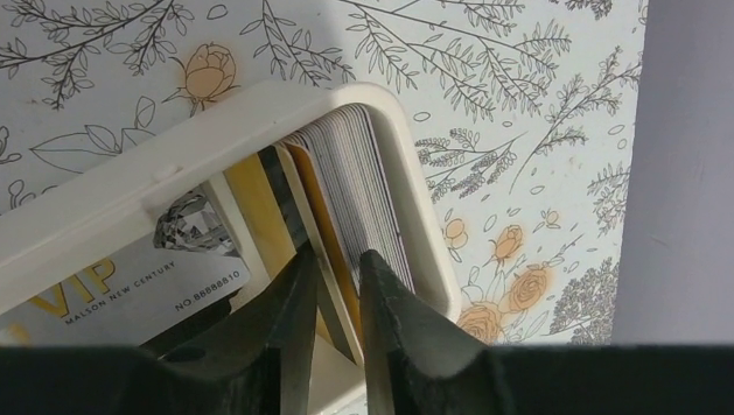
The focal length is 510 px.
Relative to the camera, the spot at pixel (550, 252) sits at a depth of 28.5cm.
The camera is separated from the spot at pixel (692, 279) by 30.8cm.
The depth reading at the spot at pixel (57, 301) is 15.1cm.
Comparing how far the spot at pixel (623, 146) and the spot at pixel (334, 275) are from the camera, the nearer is the spot at pixel (334, 275).
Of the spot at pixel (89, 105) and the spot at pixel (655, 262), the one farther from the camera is the spot at pixel (655, 262).
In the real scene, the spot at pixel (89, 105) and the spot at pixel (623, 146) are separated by 25.8cm, point to point.
